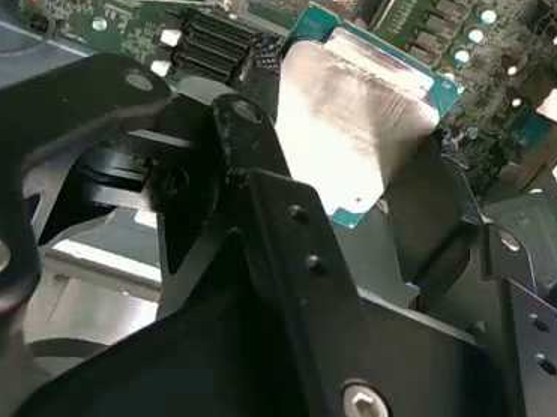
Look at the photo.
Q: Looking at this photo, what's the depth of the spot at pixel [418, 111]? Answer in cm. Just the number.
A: 14.4
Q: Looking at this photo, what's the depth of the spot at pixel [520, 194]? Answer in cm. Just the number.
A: 34.1
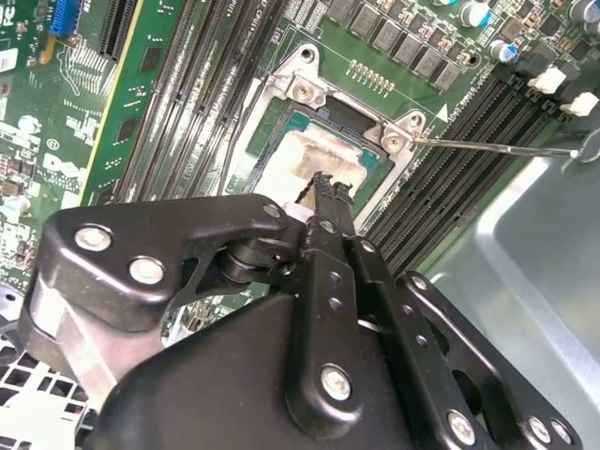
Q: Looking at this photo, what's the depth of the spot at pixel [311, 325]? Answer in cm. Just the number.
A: 7.2
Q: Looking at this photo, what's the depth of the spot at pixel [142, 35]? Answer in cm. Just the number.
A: 12.0
